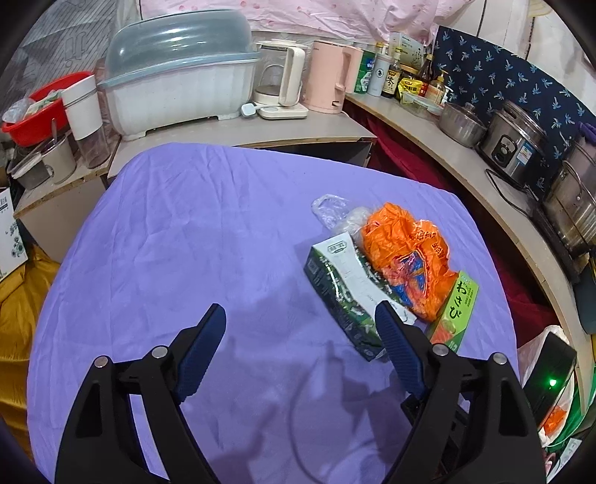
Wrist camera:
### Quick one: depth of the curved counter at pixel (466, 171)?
It's 45.4 cm away.

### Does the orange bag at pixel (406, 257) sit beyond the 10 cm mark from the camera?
yes

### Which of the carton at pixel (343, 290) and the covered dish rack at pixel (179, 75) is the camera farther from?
Farther: the covered dish rack

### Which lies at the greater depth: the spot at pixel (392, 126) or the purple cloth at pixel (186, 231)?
It would be the spot at pixel (392, 126).

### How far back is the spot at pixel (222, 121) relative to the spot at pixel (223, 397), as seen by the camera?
Roughly 35.9 cm.

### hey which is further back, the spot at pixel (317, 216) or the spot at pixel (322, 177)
The spot at pixel (322, 177) is the more distant one.

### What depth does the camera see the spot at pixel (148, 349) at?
15.8 cm.

